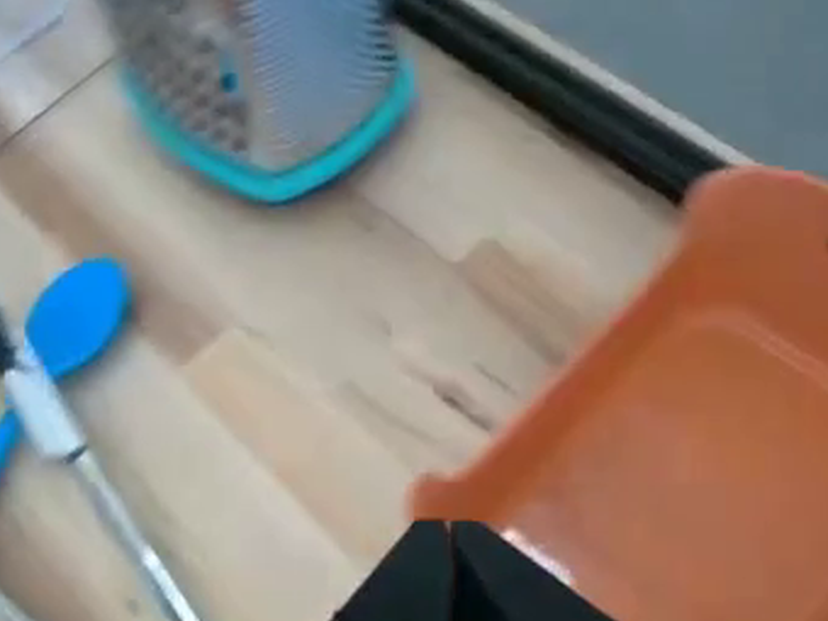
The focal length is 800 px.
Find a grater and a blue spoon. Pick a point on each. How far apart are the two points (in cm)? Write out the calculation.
Grater: pixel (264, 69), depth ≈ 33.4 cm
Blue spoon: pixel (79, 308), depth ≈ 38.2 cm
Difference in the image plane ≈ 13.5 cm
Depth difference = 38.2 − 33.4 = 4.8 cm
Distance = √(difference in the image plane² + depth difference²) = √(13.5² + 4.8²) = 14.3 cm
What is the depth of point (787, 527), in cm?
31.2
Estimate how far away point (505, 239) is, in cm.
38.4
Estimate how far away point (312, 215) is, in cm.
40.3
